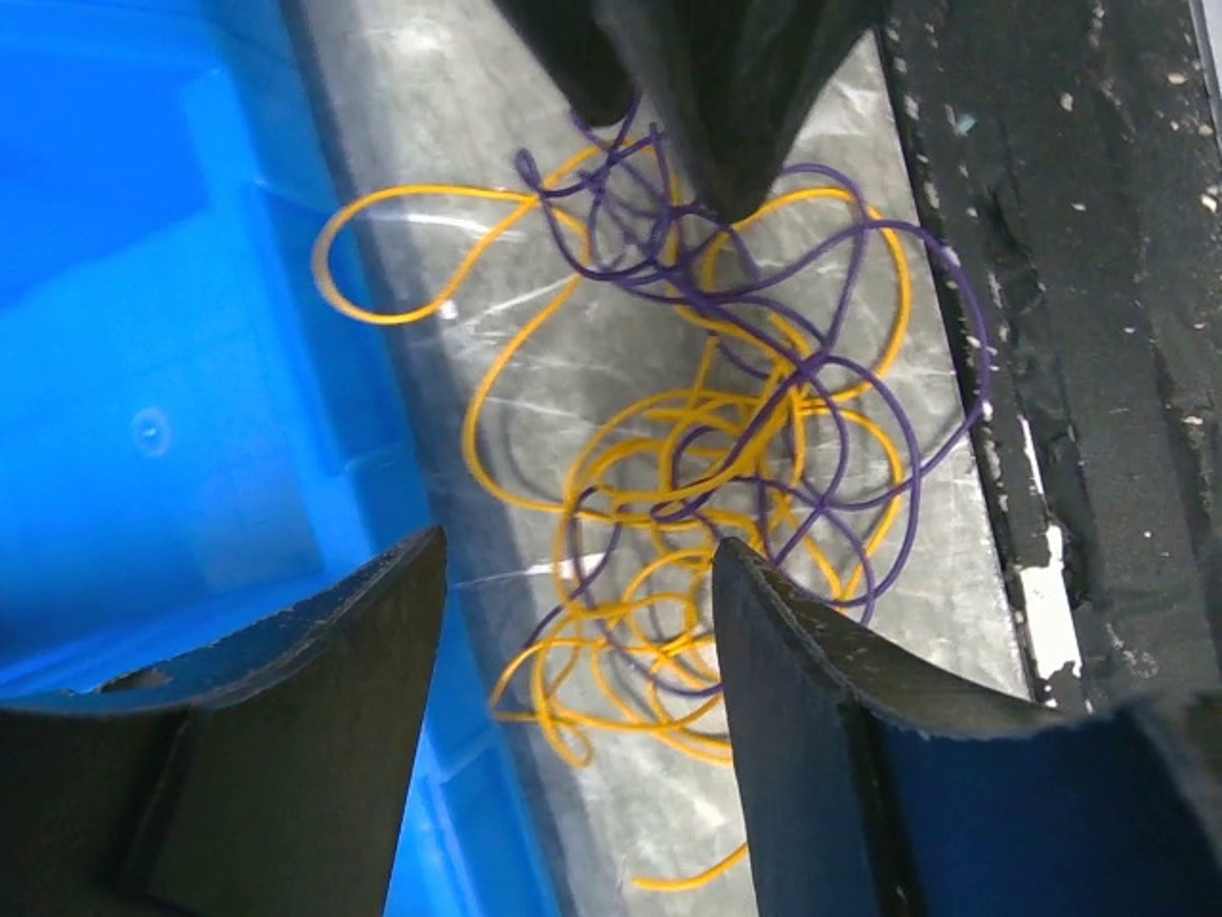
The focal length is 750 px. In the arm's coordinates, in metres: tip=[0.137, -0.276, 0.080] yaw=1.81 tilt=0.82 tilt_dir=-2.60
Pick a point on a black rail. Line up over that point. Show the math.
Black rail: pixel (1089, 383)
Where the gripper would land: (663, 502)
Error right in the picture ~ 0.106 m
Error up in the picture ~ 0.035 m
Picture right, in the arm's axes = (cos(yaw), sin(yaw)) = (cos(1.81), sin(1.81)) = (-0.237, 0.972)
Picture up, in the arm's axes = (-sin(yaw), cos(yaw)) = (-0.972, -0.237)
Move = error right * picture right + error up * picture up = 0.106 * (-0.237, 0.972) + 0.035 * (-0.972, -0.237) = (-0.059, 0.095) m
New position = tip + move = (0.137, -0.276) + (-0.059, 0.095) = (0.078, -0.181) m
Length of the move = sqrt((-0.059)**2 + 0.095**2) = 0.112 m
Lined up to begin with (within 0.02 m)? 0.112 >= 0.02, so no
